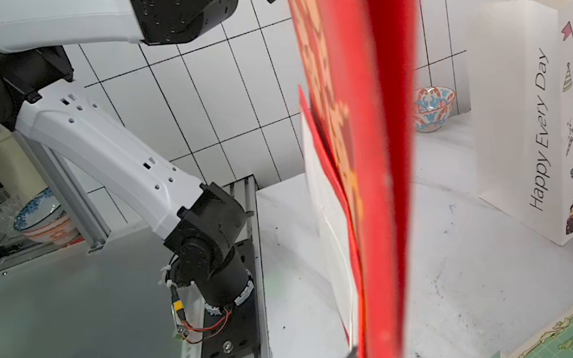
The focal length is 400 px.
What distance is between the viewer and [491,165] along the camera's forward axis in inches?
20.14

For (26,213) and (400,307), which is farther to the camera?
(26,213)

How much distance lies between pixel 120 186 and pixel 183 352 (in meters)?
0.207

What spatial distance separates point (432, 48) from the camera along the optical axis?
75.8cm

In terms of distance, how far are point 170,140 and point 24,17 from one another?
15.21 inches

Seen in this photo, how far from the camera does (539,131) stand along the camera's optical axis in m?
0.410

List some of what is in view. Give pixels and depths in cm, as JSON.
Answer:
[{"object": "small patterned bowl", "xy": [434, 109], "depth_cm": 74.9}]

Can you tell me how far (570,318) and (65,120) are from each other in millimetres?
556

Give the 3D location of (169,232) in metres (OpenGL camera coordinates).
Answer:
(-0.128, -0.056, -0.497)

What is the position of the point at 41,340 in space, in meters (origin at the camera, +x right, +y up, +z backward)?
(-0.335, -0.210, -0.659)

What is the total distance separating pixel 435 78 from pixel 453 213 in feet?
1.128

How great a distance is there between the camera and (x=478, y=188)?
1.824 feet

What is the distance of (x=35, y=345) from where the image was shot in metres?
0.657

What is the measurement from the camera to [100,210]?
32.46 inches

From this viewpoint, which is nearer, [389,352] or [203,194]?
[389,352]

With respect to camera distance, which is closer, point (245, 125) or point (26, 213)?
point (245, 125)

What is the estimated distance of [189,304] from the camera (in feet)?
1.924

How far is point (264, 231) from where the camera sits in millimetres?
687
